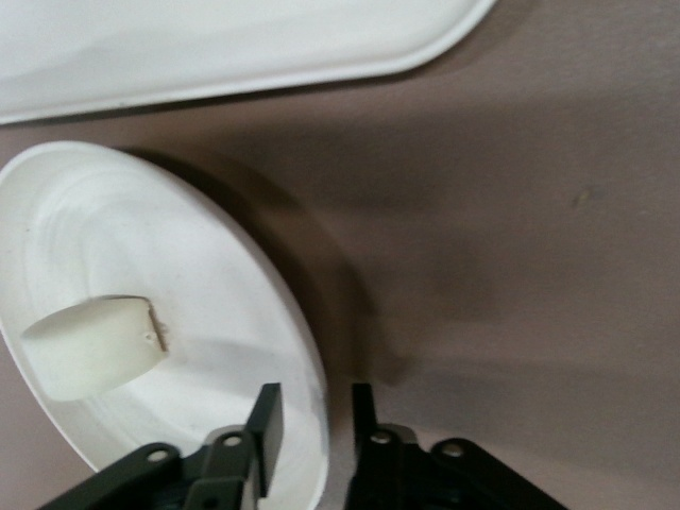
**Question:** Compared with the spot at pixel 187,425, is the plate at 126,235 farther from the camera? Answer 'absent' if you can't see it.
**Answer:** no

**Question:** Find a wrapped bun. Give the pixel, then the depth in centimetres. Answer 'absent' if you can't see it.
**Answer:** absent

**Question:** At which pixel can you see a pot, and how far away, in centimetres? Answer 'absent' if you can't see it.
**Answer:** absent

